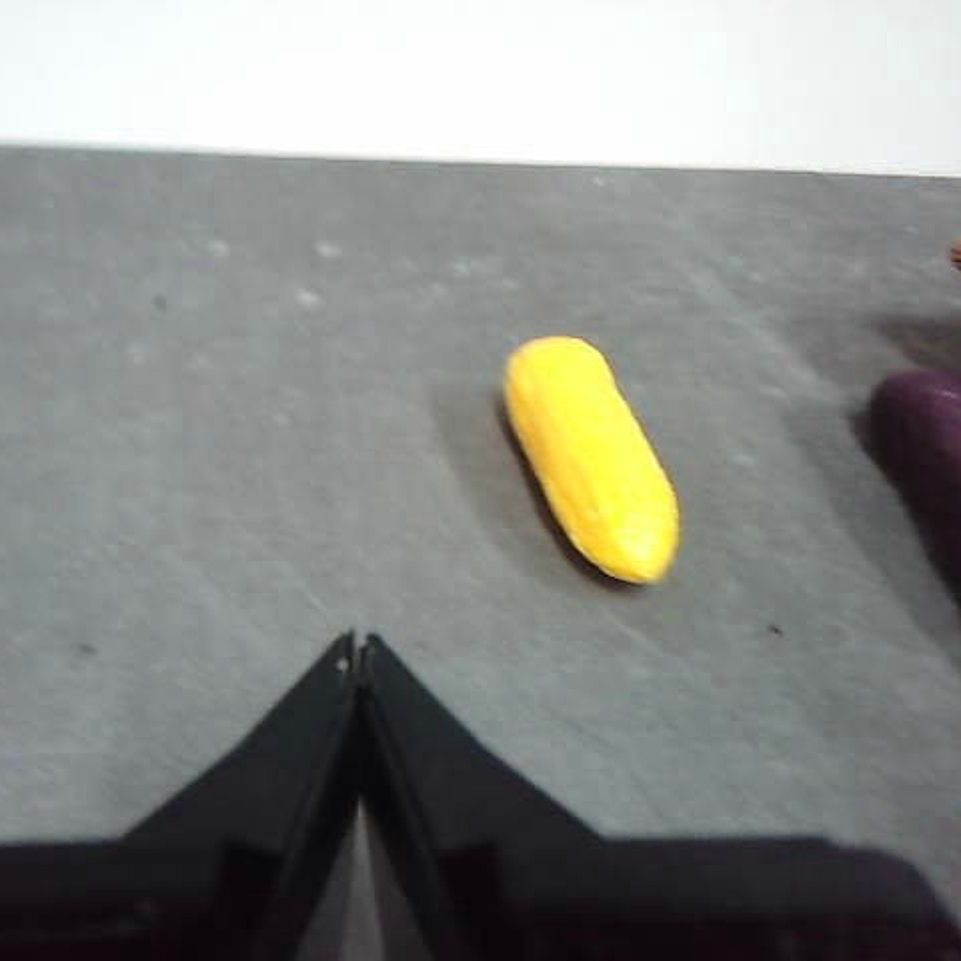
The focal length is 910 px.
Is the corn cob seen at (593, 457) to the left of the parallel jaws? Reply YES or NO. NO
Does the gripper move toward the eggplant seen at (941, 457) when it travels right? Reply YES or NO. YES
